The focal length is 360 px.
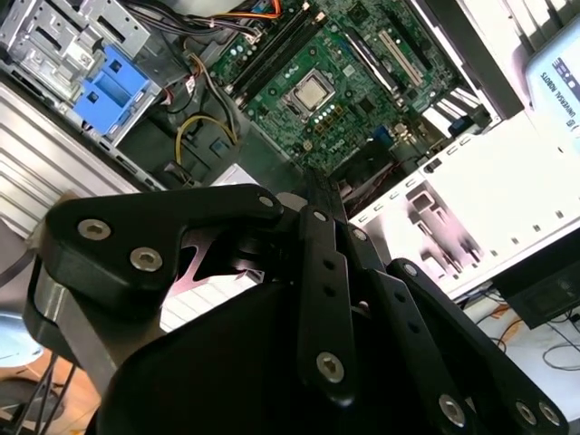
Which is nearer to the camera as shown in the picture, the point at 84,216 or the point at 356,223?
the point at 84,216

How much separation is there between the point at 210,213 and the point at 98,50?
0.335 m

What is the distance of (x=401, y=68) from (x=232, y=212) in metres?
0.444

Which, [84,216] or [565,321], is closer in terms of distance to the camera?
[84,216]

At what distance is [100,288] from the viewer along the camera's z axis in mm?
70

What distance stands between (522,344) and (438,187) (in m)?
1.659

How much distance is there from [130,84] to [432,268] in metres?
0.556

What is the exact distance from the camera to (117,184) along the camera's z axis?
0.600 metres

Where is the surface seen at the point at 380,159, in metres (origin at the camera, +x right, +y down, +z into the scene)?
(0.109, -0.068, 0.431)

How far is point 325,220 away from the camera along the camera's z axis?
0.122m

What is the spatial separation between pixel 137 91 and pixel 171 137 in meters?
0.181

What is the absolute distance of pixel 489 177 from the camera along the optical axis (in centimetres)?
56.5

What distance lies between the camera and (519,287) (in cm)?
127.9

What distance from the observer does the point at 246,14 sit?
1.321 ft

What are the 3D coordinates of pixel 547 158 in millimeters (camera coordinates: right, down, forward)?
(397, -88, 544)

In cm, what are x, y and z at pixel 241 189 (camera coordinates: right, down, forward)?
(-1.5, -0.8, 11.4)

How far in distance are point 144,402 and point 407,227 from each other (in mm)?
599

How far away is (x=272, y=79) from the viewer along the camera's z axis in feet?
1.594

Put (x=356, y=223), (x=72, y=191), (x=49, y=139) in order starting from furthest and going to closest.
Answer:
(x=72, y=191) → (x=49, y=139) → (x=356, y=223)

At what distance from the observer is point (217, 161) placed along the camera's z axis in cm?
56.3

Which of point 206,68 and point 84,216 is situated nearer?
point 84,216

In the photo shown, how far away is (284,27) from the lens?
0.444 meters

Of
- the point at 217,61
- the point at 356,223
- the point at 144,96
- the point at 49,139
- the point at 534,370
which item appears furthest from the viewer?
the point at 534,370
